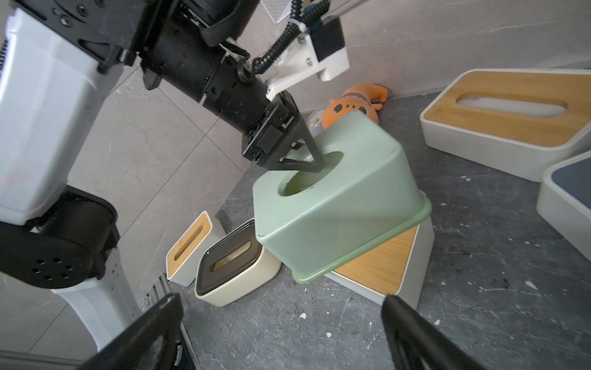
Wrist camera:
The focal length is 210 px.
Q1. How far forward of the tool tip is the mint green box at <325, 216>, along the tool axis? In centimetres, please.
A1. The mint green box at <325, 216>: 10.3 cm.

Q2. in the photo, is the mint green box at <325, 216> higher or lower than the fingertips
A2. In the photo, the mint green box at <325, 216> appears higher than the fingertips.

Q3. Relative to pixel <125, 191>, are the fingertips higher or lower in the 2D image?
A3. In the 2D image, the fingertips appear lower than pixel <125, 191>.

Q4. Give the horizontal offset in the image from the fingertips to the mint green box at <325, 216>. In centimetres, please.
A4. Best guess: 3.7 cm to the right.

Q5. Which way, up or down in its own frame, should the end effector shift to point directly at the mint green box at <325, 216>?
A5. The gripper should go down.

